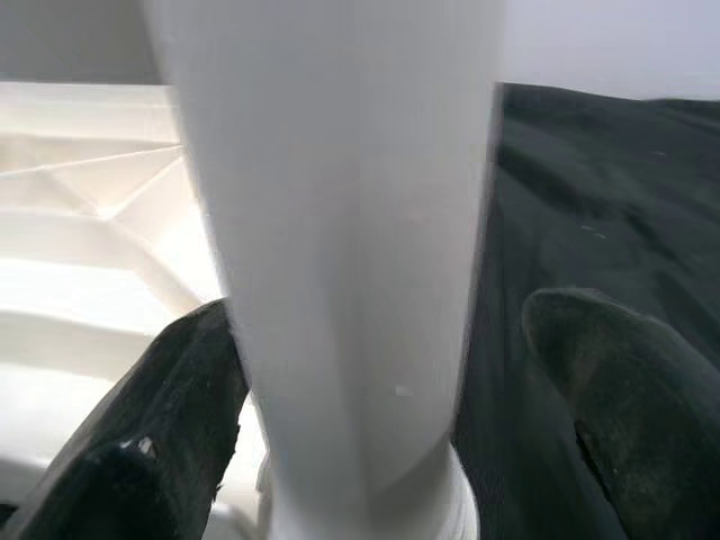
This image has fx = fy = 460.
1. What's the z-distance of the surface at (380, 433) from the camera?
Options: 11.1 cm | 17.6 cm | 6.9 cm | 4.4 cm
6.9 cm
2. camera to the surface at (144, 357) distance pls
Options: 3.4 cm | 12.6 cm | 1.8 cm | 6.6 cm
6.6 cm
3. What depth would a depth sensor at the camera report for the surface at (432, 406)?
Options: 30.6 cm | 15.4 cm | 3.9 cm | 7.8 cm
7.8 cm
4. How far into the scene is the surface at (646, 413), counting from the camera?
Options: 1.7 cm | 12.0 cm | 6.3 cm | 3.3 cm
6.3 cm
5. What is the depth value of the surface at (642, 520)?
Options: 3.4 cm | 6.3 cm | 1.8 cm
6.3 cm
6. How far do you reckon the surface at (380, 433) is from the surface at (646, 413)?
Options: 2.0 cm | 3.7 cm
3.7 cm
